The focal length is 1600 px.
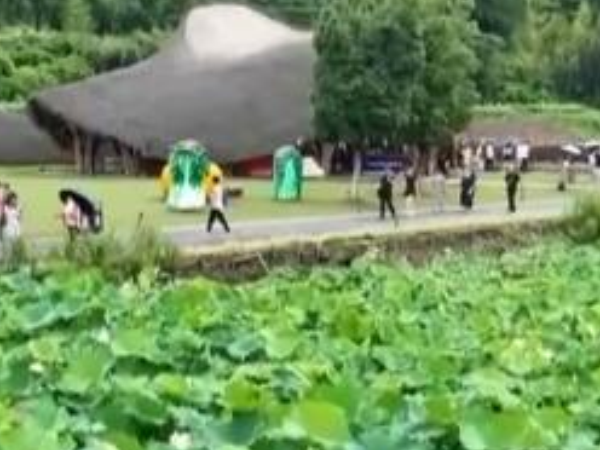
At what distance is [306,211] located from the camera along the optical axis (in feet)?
89.8

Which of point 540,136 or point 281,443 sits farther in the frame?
point 540,136

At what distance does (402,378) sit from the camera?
6.06 metres

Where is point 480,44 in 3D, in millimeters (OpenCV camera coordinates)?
(4830, -4837, 43536)

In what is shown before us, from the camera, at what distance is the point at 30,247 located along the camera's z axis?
15.2 meters

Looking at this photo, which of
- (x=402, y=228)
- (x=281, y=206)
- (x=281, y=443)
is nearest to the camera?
(x=281, y=443)

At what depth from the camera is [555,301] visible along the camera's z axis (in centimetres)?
1018

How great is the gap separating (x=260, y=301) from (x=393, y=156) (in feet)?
77.8

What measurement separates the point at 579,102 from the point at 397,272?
52164 millimetres

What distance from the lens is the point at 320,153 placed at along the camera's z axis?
38938mm

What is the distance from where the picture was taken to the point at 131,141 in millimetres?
38566

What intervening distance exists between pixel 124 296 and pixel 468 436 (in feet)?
15.4

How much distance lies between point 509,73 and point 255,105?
2252cm

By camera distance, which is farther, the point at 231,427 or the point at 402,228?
the point at 402,228

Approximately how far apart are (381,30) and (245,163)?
10483 millimetres

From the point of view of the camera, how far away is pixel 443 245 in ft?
63.0

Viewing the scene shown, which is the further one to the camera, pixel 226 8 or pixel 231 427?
pixel 226 8

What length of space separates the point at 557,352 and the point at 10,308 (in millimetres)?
2868

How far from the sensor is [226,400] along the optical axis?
4848mm

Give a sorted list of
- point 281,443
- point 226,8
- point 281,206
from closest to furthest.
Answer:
point 281,443 → point 281,206 → point 226,8

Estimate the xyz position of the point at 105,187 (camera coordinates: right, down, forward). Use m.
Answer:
(-4.17, -0.80, 34.11)

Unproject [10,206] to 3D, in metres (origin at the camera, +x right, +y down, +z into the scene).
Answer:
(-3.63, -0.23, 19.96)

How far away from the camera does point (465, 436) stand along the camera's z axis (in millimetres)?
4570
